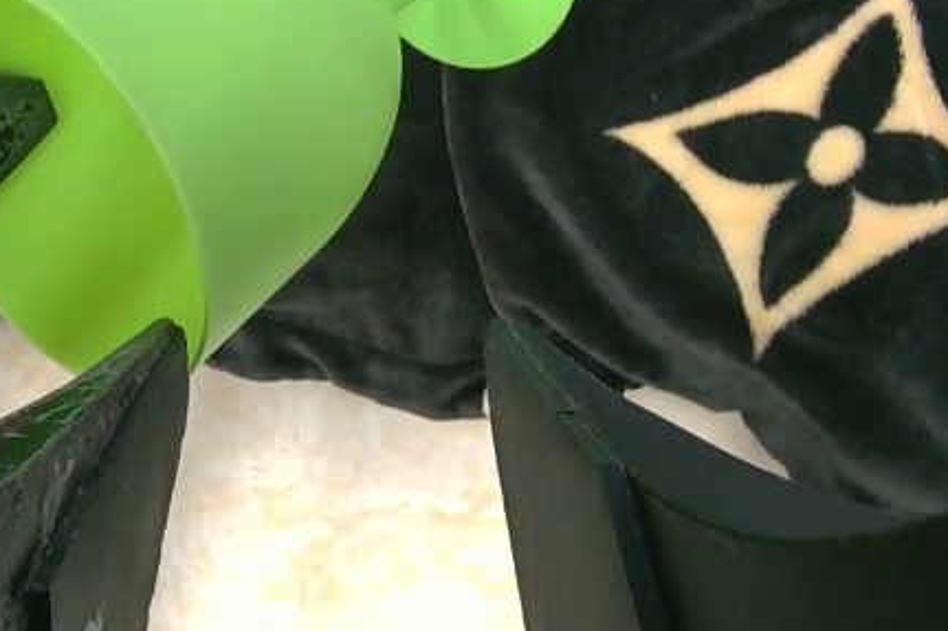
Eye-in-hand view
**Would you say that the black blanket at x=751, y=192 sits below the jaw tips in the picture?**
No.

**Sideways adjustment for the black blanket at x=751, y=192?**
0.153 metres right.

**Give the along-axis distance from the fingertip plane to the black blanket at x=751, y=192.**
0.139 metres.

